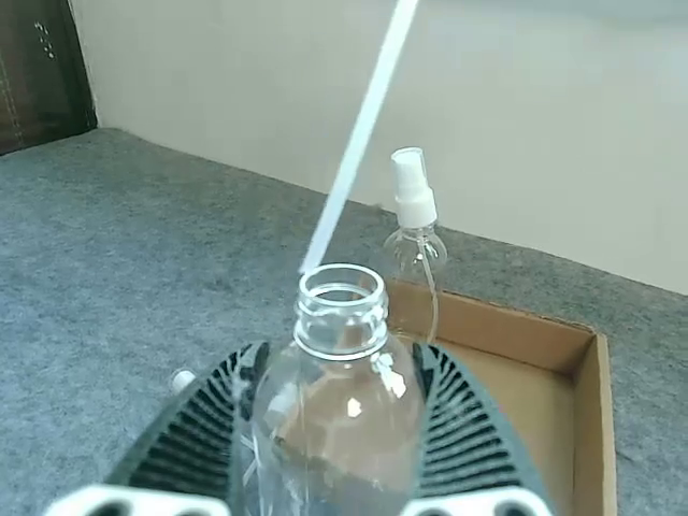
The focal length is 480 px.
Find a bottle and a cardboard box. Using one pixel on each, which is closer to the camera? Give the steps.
Bottle: at (414, 252), depth: about 29.1 cm
Cardboard box: at (543, 366), depth: about 33.2 cm
Comparison: 29.1 < 33.2
Closer to the camera: bottle
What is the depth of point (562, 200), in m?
0.436
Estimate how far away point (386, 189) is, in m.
0.523
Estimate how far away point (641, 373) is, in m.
0.337
